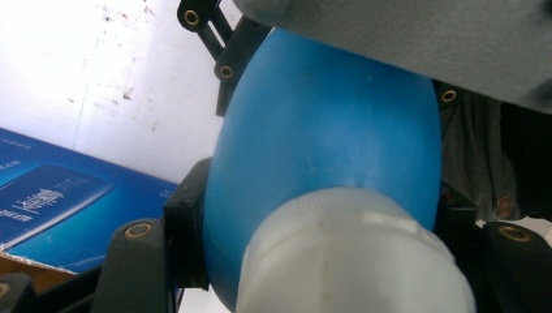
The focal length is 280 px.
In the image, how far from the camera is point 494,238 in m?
0.068

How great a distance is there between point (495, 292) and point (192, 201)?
75mm

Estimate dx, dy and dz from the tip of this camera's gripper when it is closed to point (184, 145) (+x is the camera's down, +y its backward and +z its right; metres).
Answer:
(-0.021, -0.209, -0.115)

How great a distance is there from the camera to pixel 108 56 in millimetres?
289

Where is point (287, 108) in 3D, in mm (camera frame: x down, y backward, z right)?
(-12, -68, 3)

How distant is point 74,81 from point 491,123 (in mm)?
503

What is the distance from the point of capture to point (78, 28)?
0.917 ft

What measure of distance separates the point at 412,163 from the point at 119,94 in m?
0.314

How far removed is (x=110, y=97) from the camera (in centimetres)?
30.1

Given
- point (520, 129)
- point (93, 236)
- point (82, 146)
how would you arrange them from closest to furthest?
point (93, 236) < point (82, 146) < point (520, 129)

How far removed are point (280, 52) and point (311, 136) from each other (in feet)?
0.081

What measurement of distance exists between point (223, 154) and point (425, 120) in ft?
0.174

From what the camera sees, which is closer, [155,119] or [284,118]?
[284,118]

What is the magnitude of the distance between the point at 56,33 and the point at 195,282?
1.057 ft

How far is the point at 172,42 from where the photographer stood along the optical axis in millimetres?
290

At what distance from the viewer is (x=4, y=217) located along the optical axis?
7.61 inches

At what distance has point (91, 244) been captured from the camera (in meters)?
0.201

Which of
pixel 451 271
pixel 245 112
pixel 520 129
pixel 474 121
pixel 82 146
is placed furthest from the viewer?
pixel 474 121

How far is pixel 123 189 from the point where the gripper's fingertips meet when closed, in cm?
23.3

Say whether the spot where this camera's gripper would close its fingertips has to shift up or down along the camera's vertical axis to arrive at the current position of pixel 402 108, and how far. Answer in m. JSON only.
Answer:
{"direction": "up", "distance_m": 0.019}

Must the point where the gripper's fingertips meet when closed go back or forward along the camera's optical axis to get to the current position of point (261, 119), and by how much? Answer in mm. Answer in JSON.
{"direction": "back", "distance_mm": 43}

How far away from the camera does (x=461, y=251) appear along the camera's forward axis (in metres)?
0.076

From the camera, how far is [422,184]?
2.82 inches

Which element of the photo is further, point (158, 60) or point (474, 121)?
point (474, 121)

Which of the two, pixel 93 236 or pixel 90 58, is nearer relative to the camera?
pixel 93 236

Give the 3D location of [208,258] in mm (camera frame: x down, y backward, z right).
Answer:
(28, -78, -19)

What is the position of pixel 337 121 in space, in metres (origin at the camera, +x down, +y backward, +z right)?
(-0.008, -0.066, 0.014)
